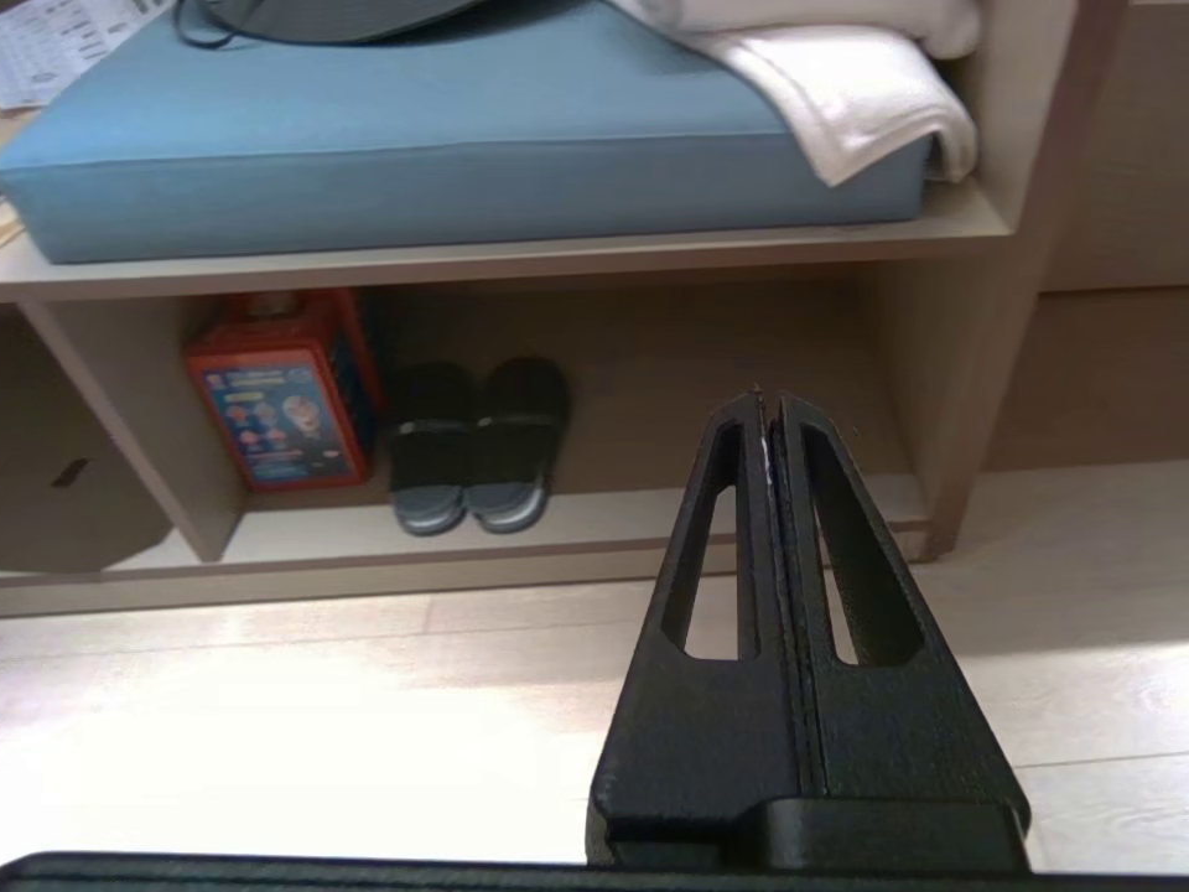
Is the slipper too wide to be grasped by fingers that can open only to 0.046 meters? Write 1 for yes and 0 for no.
1
To place the slipper at the blue cushion @ (x=526, y=125), would a person move it down or up in the picture?
Up
would the blue cushion @ (x=526, y=125) travel farther from the camera or closer to it on its way to the slipper?
Farther
